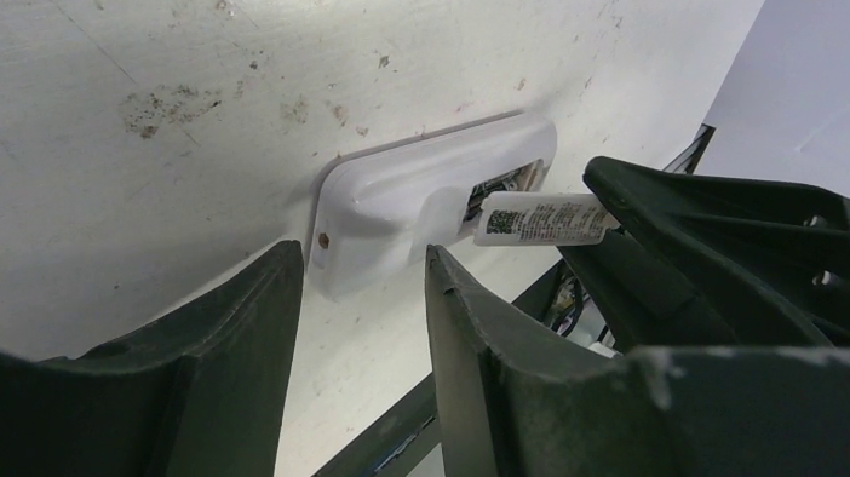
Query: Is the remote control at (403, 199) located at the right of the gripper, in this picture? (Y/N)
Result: Y.
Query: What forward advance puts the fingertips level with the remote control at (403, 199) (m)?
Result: About 0.021 meters.
